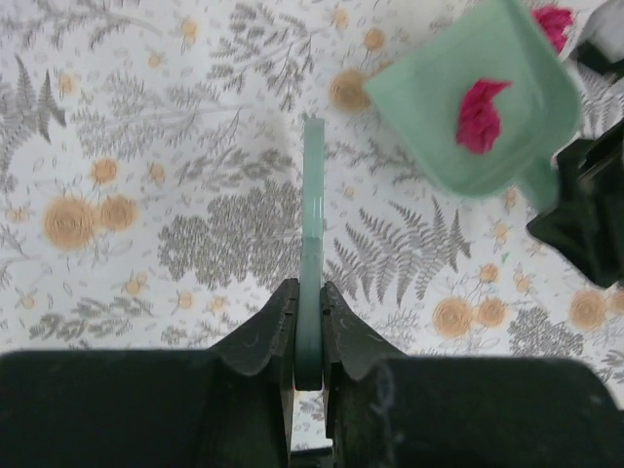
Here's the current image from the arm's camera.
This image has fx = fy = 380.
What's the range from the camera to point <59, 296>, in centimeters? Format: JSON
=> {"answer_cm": 33.1}
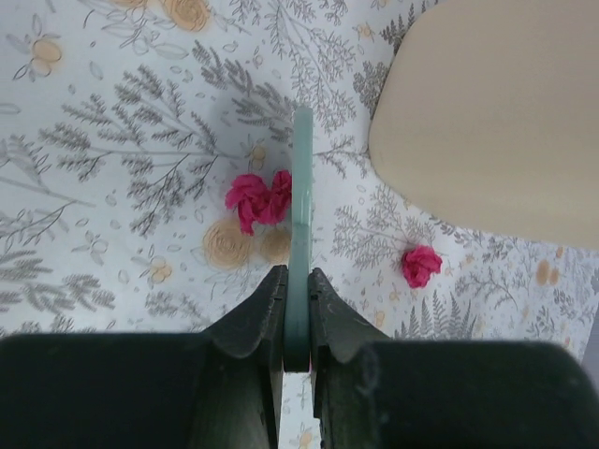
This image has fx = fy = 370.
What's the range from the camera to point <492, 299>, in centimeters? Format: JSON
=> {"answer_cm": 47.3}
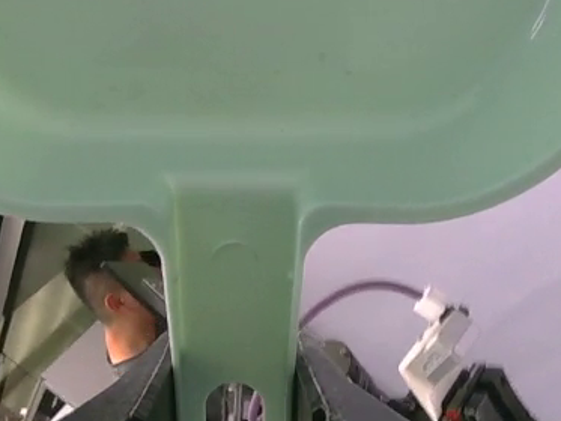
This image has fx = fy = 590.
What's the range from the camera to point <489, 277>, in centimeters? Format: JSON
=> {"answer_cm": 77.7}
